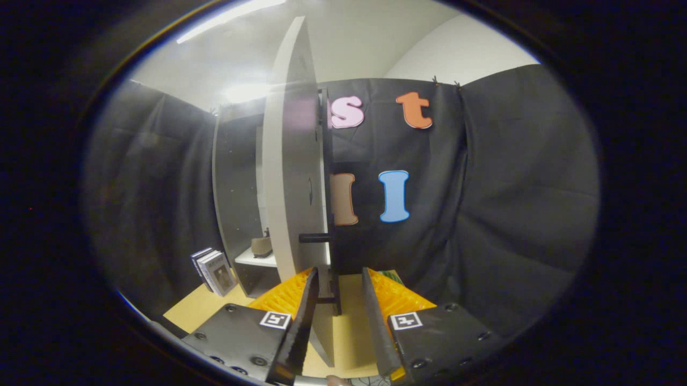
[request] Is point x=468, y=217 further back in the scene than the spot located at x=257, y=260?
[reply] yes
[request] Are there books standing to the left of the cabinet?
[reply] Yes, there are.
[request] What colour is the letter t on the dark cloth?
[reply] The letter t is orange.
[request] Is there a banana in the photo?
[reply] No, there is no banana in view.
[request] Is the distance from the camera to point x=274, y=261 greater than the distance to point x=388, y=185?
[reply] no
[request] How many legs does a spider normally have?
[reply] Eight legs
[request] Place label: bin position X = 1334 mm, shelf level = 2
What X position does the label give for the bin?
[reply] 1334 mm
